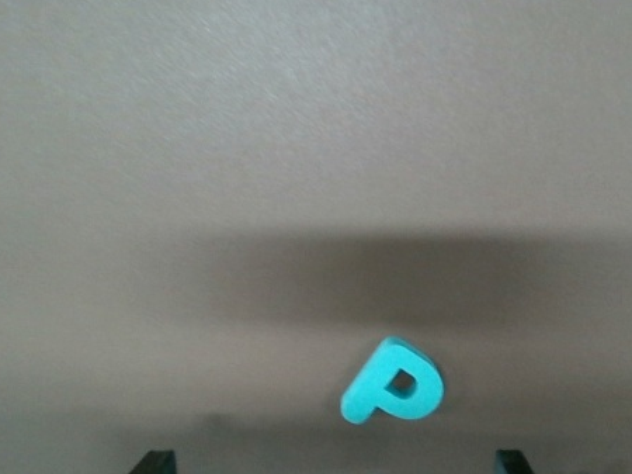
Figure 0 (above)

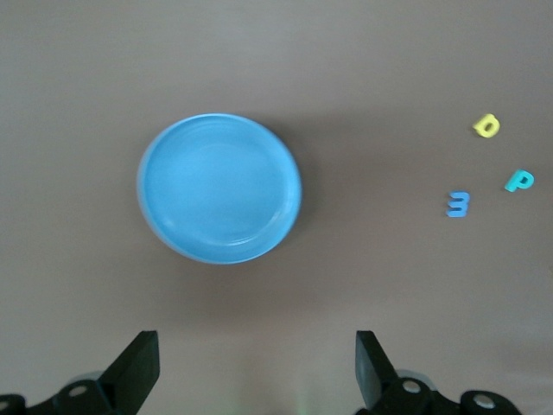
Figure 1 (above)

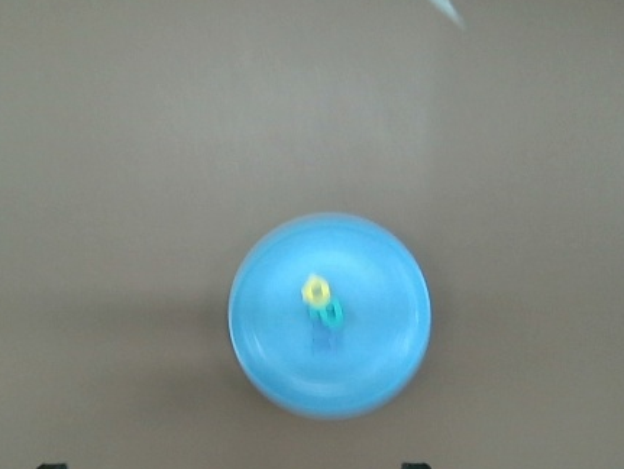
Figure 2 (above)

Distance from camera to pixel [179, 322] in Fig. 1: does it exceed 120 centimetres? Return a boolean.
false
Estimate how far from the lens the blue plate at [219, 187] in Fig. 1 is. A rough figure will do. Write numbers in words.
forty-three centimetres
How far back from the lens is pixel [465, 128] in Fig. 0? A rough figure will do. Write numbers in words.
sixteen centimetres
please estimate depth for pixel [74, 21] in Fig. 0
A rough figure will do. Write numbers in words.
seventeen centimetres
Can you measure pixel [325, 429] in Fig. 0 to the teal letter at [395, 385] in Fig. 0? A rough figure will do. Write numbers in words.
three centimetres
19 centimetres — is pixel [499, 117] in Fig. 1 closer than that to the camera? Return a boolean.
false
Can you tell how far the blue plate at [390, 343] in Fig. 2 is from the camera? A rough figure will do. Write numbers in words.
fifty-six centimetres
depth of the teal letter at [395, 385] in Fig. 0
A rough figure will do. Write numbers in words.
eighteen centimetres
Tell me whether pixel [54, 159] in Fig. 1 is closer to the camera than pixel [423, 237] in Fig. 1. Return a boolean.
true
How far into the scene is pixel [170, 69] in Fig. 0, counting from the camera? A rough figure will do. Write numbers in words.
seventeen centimetres
